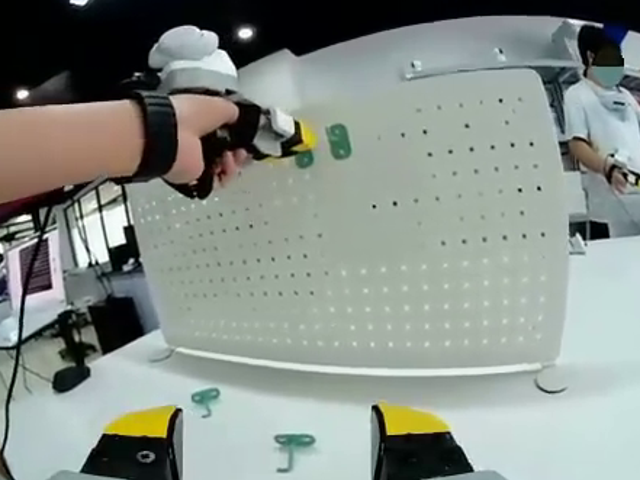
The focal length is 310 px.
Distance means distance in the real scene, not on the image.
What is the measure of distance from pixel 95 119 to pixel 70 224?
707.3 centimetres

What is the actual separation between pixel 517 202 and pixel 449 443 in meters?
0.314

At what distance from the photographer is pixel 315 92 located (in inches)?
109.62

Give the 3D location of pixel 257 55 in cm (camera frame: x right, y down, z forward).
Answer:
(-58.6, -198.2, 280.0)

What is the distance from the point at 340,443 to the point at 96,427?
0.352 m

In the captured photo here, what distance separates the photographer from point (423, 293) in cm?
36.1

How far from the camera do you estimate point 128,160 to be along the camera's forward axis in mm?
158

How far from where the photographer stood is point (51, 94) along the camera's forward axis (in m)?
0.510

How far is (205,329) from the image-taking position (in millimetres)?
515

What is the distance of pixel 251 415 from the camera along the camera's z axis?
1.118 ft

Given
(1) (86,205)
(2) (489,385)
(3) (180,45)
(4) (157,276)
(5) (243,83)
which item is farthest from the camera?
(1) (86,205)

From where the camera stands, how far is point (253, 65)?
2703mm

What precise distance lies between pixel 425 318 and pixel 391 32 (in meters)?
2.982

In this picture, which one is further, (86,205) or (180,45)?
(86,205)

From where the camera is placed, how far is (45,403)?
0.332 m

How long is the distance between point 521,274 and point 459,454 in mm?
318

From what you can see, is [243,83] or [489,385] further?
[243,83]

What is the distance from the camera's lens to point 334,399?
358 mm

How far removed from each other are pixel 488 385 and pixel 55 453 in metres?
0.587

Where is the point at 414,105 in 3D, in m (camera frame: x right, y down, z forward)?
(0.114, -0.158, 0.324)

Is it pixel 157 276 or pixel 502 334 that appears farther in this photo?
pixel 157 276

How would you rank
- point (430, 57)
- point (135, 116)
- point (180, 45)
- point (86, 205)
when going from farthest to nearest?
point (86, 205)
point (430, 57)
point (180, 45)
point (135, 116)

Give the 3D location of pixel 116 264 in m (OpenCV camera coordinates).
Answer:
(-1.964, 0.210, 2.510)
